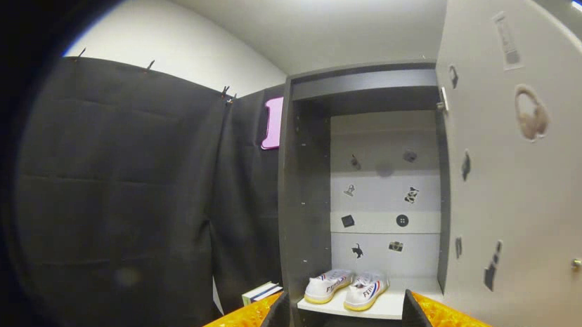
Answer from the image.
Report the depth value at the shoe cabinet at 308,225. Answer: about 55.5 cm
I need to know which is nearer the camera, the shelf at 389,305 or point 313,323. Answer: the shelf at 389,305
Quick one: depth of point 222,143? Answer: about 120.3 cm
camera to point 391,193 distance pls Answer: about 63.6 cm
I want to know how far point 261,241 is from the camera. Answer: about 97.0 cm
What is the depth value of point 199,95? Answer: about 124.0 cm
